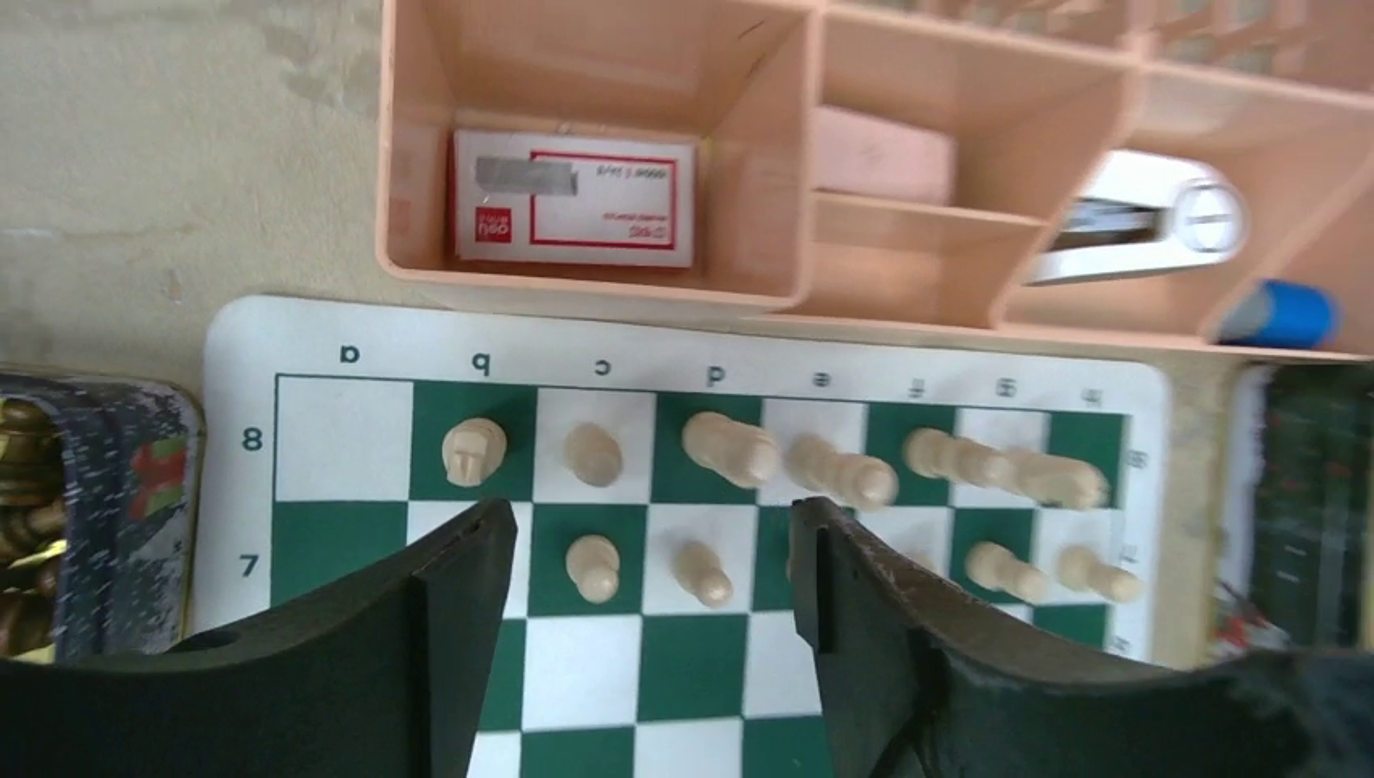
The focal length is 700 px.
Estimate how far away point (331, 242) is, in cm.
20.3
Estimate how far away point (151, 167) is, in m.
0.193
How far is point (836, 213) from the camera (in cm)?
18.5
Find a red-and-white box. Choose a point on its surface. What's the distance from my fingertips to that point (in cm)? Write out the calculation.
Where the fingertips would meet: pixel (660, 513), depth ~ 14.8 cm
Red-and-white box: pixel (576, 196), depth ~ 20.1 cm
Ahead = object depth - fingertip depth = 20.1 - 14.8 = 5.3 cm
Right of the fingertips ~ -2.7 cm
Down from the fingertips ~ -8.2 cm
Straight-line distance = sqrt(ahead**2 + right**2 + down**2) = sqrt(5.3**2 + (-2.7)**2 + (-8.2)**2) = 10.1 cm
